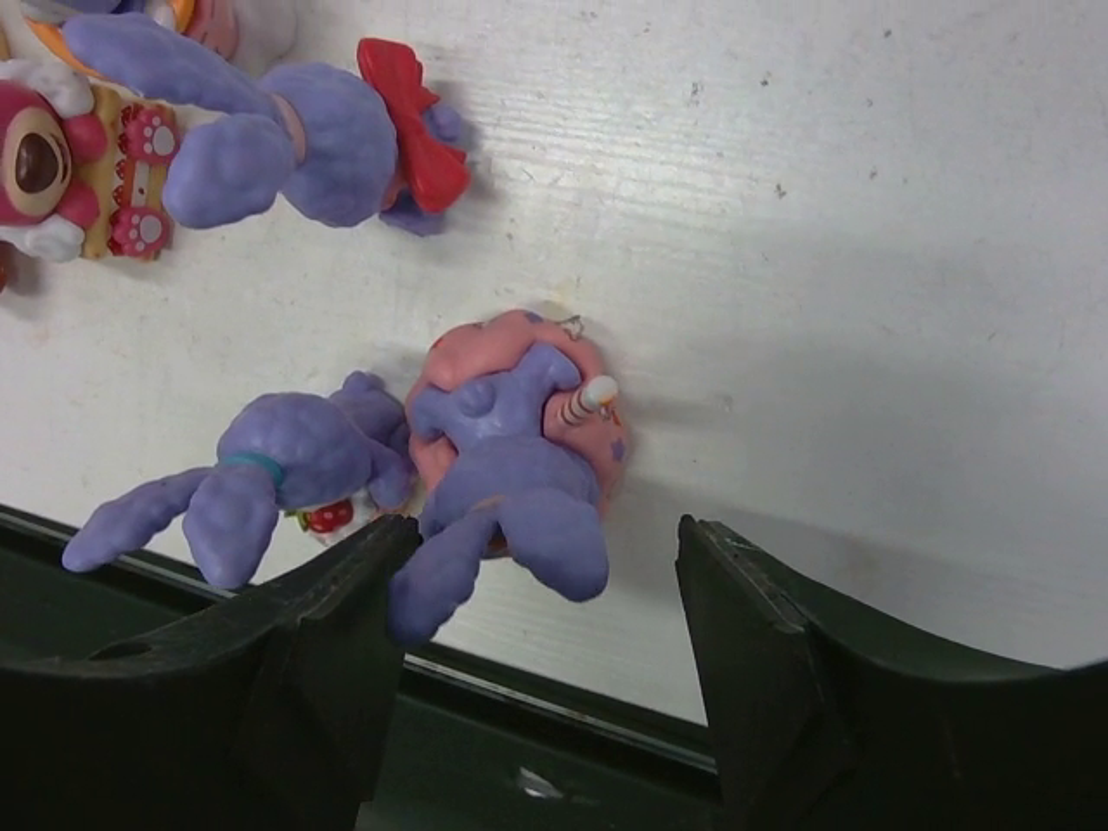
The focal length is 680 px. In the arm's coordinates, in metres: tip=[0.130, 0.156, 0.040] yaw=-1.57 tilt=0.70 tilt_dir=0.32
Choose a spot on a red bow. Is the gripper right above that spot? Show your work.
Red bow: pixel (433, 165)
Where the gripper would land: (537, 499)
Gap right in the picture ~ -0.032 m
Gap up in the picture ~ 0.073 m
Picture right, in the arm's axes = (cos(yaw), sin(yaw)) = (cos(-1.57), sin(-1.57)) = (0.001, -1.000)
Picture up, in the arm's axes = (-sin(yaw), cos(yaw)) = (1.000, 0.001)
Move = gap right * picture right + gap up * picture up = -0.032 * (0.001, -1.000) + 0.073 * (1.000, 0.001) = (0.073, 0.032) m
Goal = tip + move = (0.130, 0.156) + (0.073, 0.032) = (0.203, 0.188) m
Length of the move = sqrt(0.073**2 + 0.032**2) = 0.080 m
Lined up (within 0.02 m)? 0.080 >= 0.02, so no
